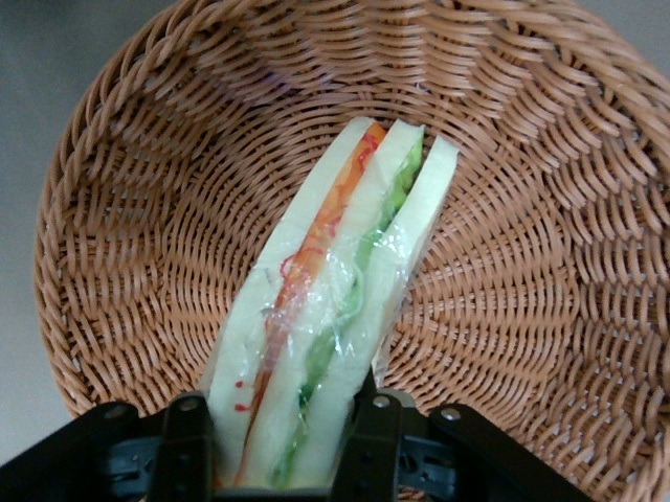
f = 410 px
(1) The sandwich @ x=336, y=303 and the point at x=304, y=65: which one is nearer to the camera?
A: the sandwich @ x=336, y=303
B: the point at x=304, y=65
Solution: A
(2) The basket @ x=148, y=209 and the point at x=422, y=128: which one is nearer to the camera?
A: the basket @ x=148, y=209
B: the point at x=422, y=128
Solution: B
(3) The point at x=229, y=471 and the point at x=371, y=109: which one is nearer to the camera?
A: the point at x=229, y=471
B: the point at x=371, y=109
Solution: A
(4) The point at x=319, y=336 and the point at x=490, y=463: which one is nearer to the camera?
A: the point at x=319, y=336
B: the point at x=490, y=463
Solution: B
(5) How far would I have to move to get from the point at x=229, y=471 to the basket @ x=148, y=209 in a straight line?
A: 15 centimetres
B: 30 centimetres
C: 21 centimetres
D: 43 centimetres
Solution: A
